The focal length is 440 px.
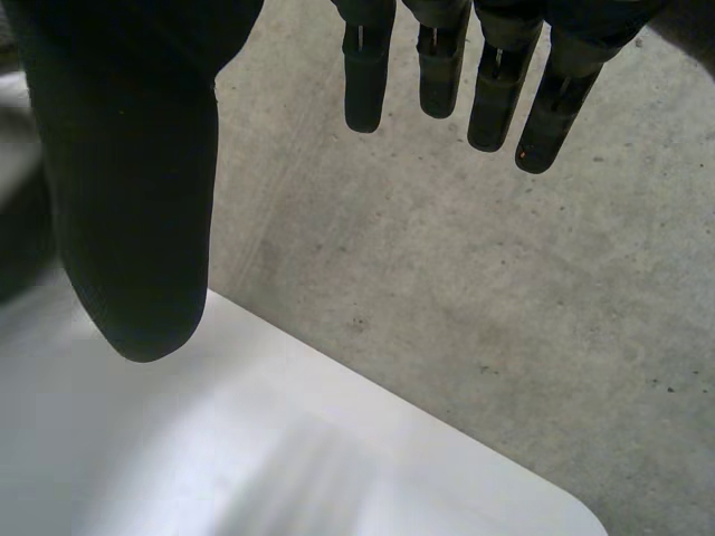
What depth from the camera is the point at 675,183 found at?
1.917 feet

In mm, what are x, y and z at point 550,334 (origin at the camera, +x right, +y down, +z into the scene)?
(288, 103, 643)

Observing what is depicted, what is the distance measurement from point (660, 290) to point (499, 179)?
0.269 m

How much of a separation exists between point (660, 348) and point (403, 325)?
36.2cm

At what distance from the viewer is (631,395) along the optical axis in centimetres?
63.0

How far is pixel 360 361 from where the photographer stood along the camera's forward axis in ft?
2.322

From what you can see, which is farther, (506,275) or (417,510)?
(506,275)

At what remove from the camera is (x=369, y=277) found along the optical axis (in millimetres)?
689

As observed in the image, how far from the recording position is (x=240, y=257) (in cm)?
73.1

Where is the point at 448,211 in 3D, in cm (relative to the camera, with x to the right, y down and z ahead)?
(14.0, -7.8, 65.1)

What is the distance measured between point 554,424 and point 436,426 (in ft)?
0.580

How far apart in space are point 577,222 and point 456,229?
0.546ft

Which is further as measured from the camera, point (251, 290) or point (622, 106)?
point (251, 290)

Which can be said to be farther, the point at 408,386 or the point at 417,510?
the point at 408,386

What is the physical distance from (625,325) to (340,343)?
419mm

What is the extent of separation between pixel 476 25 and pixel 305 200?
0.351 metres

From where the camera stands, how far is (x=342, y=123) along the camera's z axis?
0.669 metres

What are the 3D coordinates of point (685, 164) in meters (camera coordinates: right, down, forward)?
(0.441, -0.133, 0.579)

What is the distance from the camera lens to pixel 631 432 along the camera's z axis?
63.6 centimetres

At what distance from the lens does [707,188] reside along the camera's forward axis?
57.7 cm

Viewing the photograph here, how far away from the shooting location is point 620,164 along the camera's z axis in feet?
1.953
